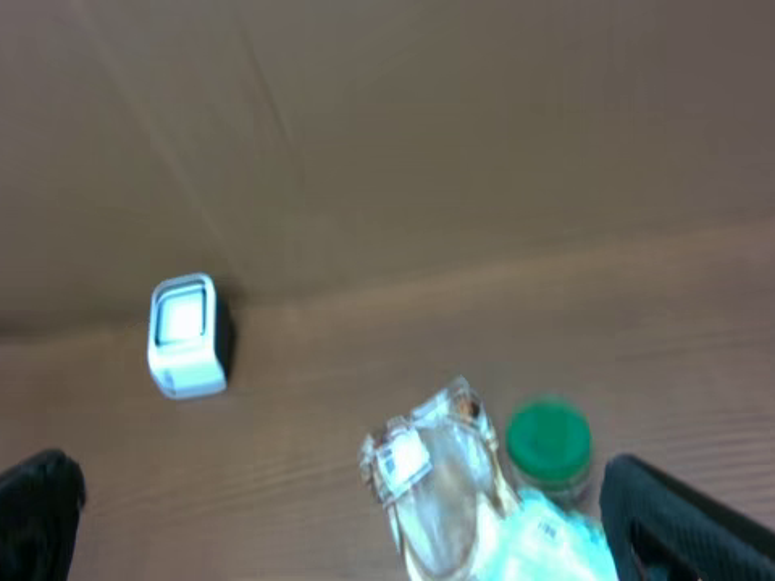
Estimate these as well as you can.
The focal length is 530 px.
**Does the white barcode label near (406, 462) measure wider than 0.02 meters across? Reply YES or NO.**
YES

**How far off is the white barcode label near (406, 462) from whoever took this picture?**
0.491 meters

